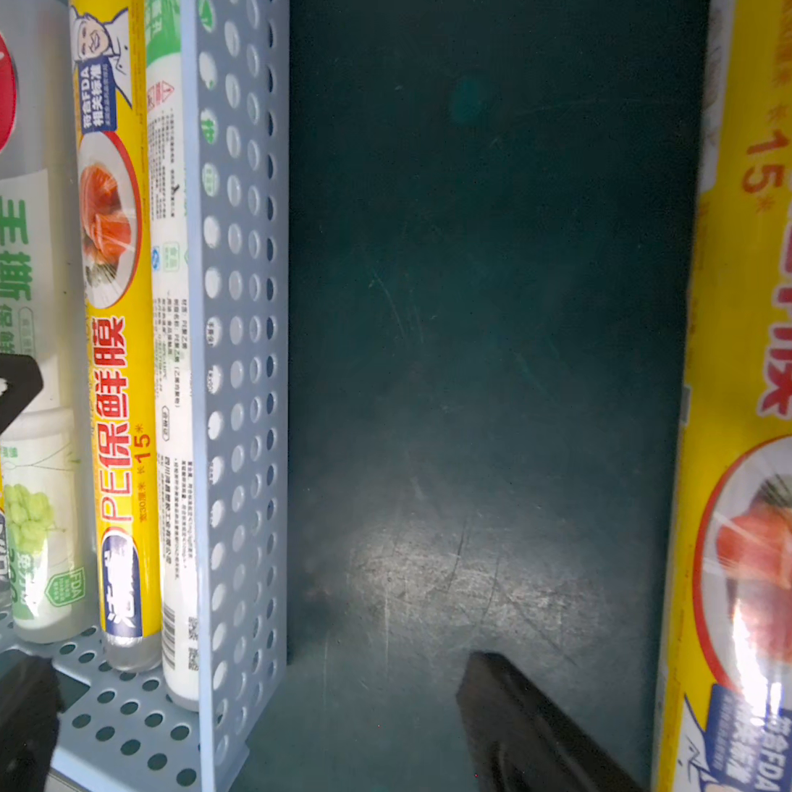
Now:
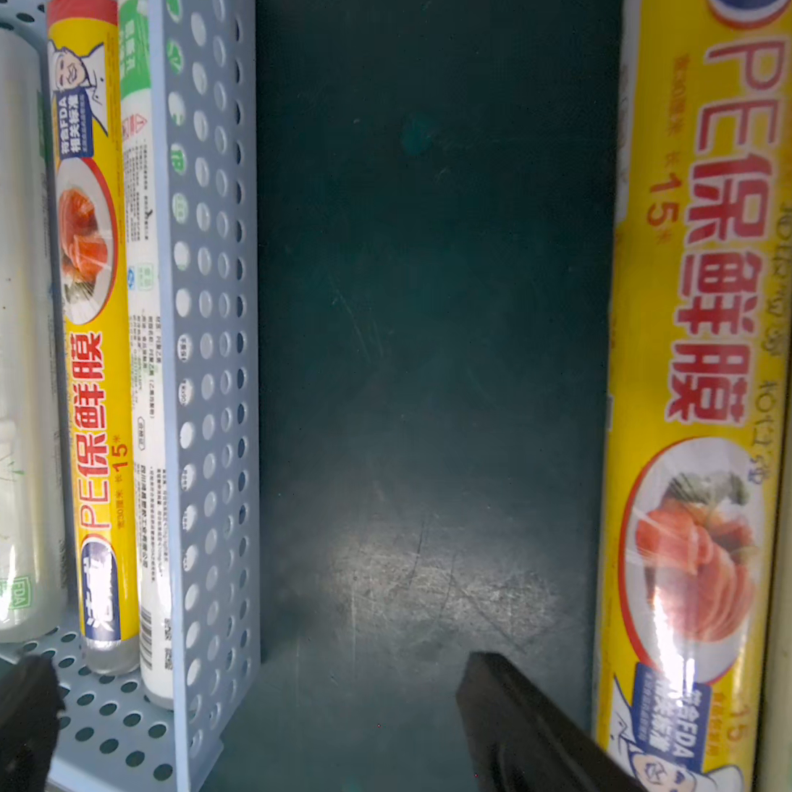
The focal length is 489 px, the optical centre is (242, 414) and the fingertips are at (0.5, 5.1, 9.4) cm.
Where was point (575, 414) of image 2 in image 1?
[639, 407]
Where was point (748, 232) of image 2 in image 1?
out of view
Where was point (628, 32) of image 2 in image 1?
out of view
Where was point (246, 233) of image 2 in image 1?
[277, 211]
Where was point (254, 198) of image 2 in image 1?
[286, 173]
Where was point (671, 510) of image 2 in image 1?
[762, 515]
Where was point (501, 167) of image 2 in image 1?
[562, 134]
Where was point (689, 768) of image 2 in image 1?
out of view
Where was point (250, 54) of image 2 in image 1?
[284, 16]
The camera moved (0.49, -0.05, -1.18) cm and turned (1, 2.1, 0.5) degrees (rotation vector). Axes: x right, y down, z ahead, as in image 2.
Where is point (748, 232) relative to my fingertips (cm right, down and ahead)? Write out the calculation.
In image 1: out of view, so can't triangulate
Estimated depth ≈ 12.5 cm
Right of the camera ≈ 13.0 cm
Down from the camera ≈ -4.3 cm
From the fingertips = (right, down, depth) - fingertips = (13.0, -4.3, 12.5) - (0.5, 5.1, 9.4) = (12.5, -9.4, 3.1) cm
Would closing now pinch that exact spot? no
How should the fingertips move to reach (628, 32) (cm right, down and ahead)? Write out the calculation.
In image 1: out of view, so can't triangulate
Estimated depth ≈ 13.9 cm
Right of the camera ≈ 11.0 cm
Down from the camera ≈ -10.2 cm
From the fingertips = (right, down, depth) - fingertips = (11.0, -10.2, 13.9) - (0.5, 5.1, 9.4) = (10.5, -15.3, 4.5) cm
Would closing now pinch that exact spot? no
